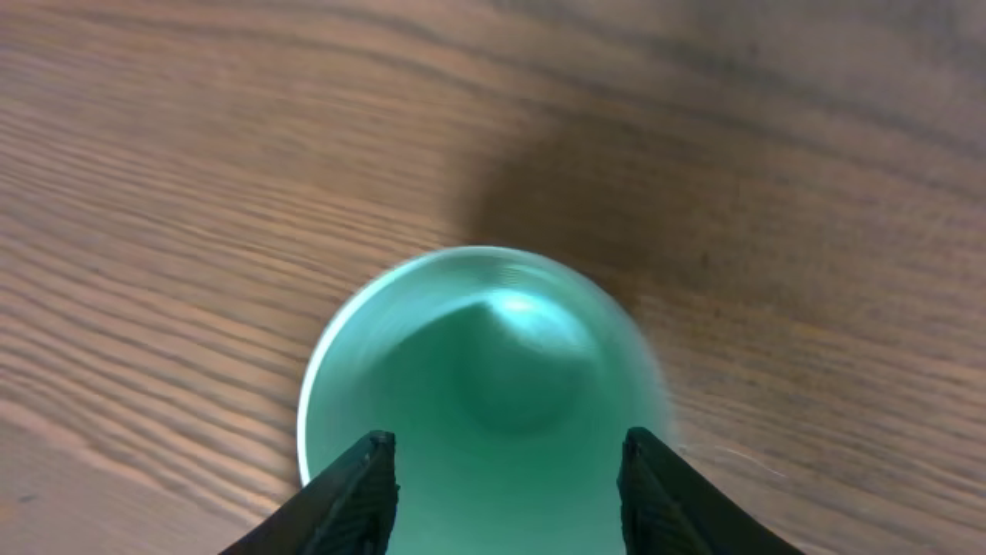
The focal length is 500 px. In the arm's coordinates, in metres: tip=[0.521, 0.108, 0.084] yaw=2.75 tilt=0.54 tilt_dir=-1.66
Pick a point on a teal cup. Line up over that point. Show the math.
Teal cup: pixel (481, 356)
Spot straight below the gripper: (532, 389)
Offset right in the picture ≈ -0.018 m
Offset up in the picture ≈ 0.011 m
Picture right, in the arm's axes = (cos(yaw), sin(yaw)) = (cos(2.75), sin(2.75)) = (-0.924, 0.382)
Picture up, in the arm's axes = (-sin(yaw), cos(yaw)) = (-0.382, -0.924)
Move = offset right · picture right + offset up · picture up = -0.018 · (-0.924, 0.382) + 0.011 · (-0.382, -0.924) = (0.012, -0.017) m
Goal = tip + move = (0.521, 0.108) + (0.012, -0.017) = (0.533, 0.091) m
Length of the move = √(0.012² + (-0.017)²) = 0.021 m
Already lined up (within 0.02 m)? 0.021 ≥ 0.02, so no
